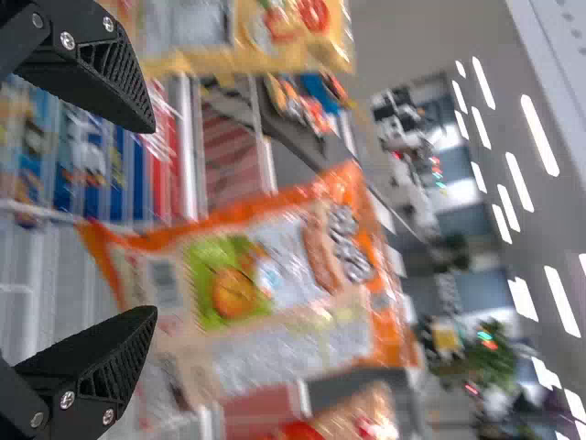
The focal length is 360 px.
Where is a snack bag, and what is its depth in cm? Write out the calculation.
Position in the image: (271, 291)
Endpoints: (226, 209), (268, 385)
Size in pixels = √((268 − 226)² + (385 − 209)²) = 181 px
Physical size ≈ 12.5 cm
Depth = focal length × physical size / size in pixels = 360 × 12.5 / 181 = 24.9 cm
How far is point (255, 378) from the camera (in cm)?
23.7
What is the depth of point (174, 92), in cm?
43.2
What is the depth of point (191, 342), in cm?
24.7
